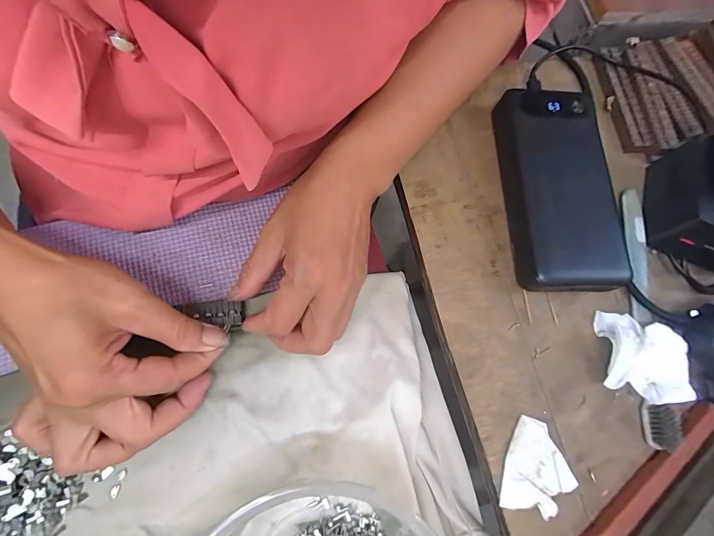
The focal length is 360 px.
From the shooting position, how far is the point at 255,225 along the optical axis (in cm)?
27.4

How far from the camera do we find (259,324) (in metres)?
0.221

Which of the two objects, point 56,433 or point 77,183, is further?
point 77,183

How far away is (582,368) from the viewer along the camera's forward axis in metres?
0.242

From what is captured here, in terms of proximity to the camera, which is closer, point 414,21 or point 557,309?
point 414,21

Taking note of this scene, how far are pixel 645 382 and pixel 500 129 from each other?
0.675 ft

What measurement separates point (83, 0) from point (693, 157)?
1.201 ft

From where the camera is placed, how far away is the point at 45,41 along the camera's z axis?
0.150 meters

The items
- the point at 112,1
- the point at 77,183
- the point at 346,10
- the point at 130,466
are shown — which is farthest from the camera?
the point at 77,183

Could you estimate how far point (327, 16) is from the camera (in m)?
0.152

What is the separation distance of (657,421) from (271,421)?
249 millimetres

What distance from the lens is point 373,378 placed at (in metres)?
0.242

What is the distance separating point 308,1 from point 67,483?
285 mm

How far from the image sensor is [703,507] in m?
0.196

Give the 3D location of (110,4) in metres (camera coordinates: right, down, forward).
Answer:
(-0.090, -0.095, 0.131)

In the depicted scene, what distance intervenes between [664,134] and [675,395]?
0.685 ft

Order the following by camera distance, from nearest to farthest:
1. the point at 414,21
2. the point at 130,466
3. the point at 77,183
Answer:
the point at 414,21 → the point at 130,466 → the point at 77,183

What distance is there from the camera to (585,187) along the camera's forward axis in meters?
0.252

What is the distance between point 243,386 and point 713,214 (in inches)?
13.13

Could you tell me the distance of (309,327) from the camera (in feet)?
0.717

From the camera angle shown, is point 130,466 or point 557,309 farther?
point 557,309

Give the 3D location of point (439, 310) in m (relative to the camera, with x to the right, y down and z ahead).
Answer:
(0.057, 0.029, 0.244)

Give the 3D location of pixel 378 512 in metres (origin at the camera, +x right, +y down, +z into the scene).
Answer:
(0.014, 0.163, 0.234)
